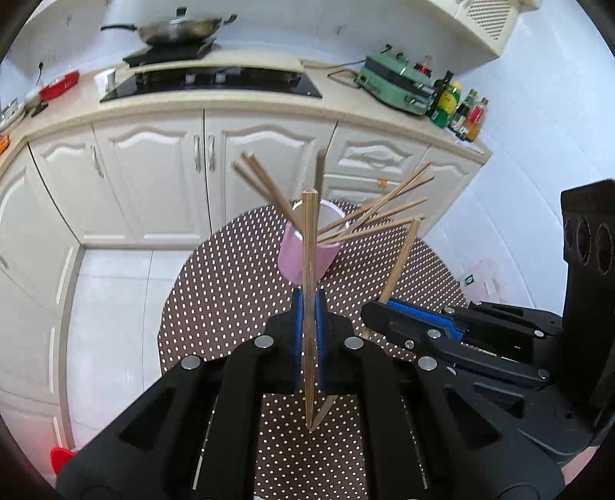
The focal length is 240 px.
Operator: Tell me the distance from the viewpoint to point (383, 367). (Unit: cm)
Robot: 6.4 cm.
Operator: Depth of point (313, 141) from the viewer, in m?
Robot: 0.713 m.
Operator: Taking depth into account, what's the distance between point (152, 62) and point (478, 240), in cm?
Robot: 153.0 cm.
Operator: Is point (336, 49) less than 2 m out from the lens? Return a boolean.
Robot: True
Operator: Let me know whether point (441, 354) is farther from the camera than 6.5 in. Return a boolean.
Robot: False
